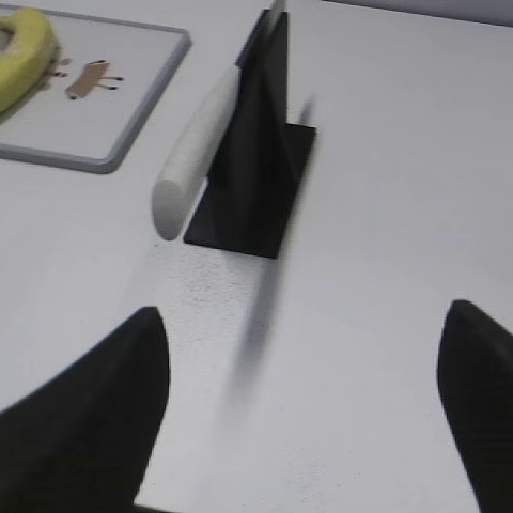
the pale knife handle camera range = 26.9 cm
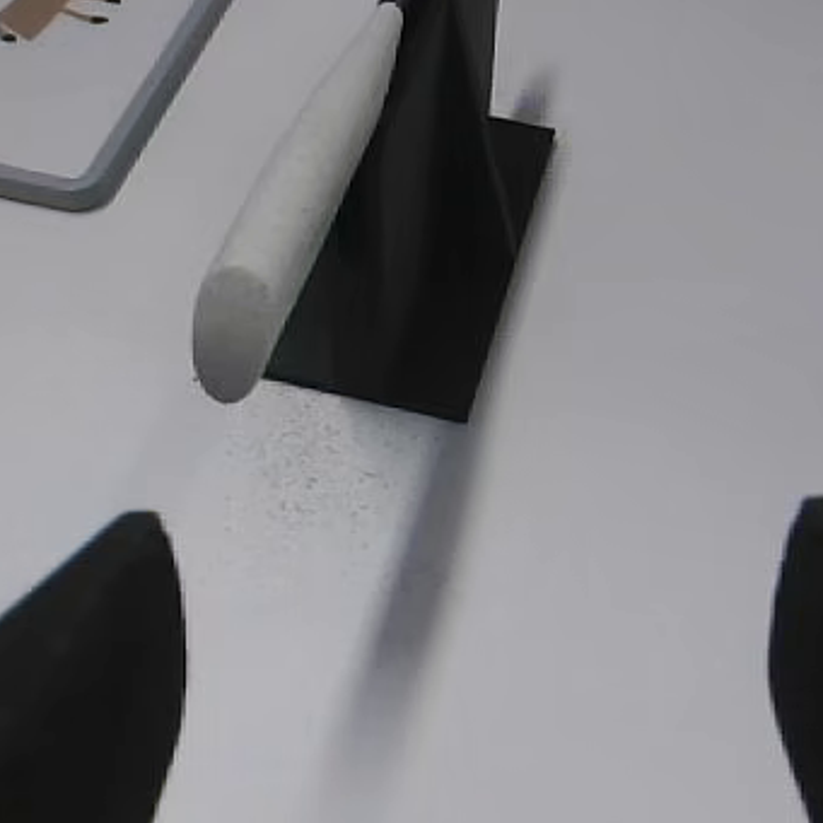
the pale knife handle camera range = 25.3 cm
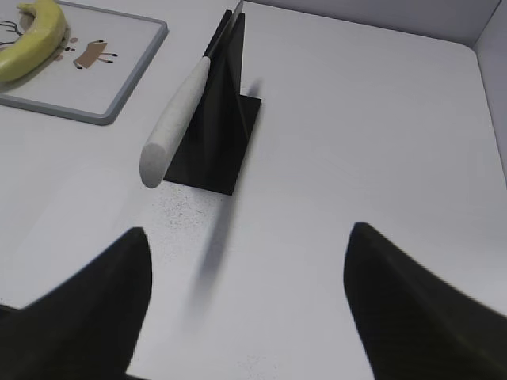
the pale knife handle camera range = 25.1 cm
